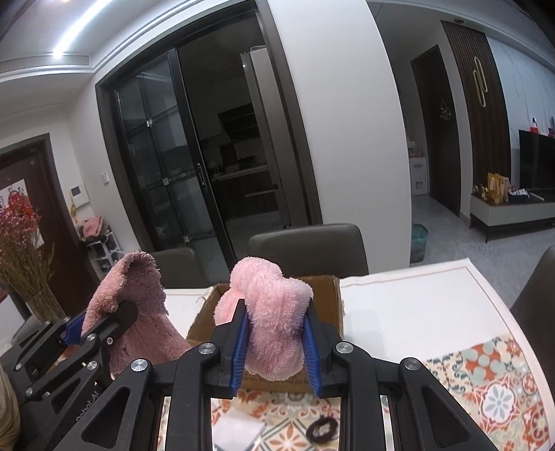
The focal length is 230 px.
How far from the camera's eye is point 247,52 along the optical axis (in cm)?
127.4

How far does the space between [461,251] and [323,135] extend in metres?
1.626

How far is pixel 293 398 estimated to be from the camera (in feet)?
1.001

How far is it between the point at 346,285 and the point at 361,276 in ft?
0.179

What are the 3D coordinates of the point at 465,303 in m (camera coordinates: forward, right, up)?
(0.370, 0.435, -0.166)

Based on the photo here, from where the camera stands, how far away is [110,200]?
64.46 inches

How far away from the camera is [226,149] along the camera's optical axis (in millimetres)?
3602

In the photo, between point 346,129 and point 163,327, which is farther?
point 346,129

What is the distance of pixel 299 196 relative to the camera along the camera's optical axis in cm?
156.0

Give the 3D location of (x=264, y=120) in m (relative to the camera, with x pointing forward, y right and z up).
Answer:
(1.475, -0.085, 0.731)

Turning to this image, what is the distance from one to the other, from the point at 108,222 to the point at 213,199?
1153 mm

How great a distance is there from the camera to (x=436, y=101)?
211.1 centimetres

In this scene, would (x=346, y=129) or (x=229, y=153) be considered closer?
(x=346, y=129)

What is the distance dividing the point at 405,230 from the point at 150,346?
1523 millimetres

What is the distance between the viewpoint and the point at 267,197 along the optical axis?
135.97 inches

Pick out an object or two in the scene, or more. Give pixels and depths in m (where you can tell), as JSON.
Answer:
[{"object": "flower vase", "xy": [44, 305]}, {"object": "cardboard box", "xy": [327, 297], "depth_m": 0.385}, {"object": "counter", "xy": [419, 305], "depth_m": 0.423}, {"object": "light-pink cloth", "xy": [271, 323], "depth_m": 0.096}, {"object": "white sheet", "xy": [237, 434], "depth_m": 0.246}, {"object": "dark ring", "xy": [323, 431]}]

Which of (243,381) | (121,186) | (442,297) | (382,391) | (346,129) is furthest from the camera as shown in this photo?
(121,186)

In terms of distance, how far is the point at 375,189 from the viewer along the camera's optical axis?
127.8 cm
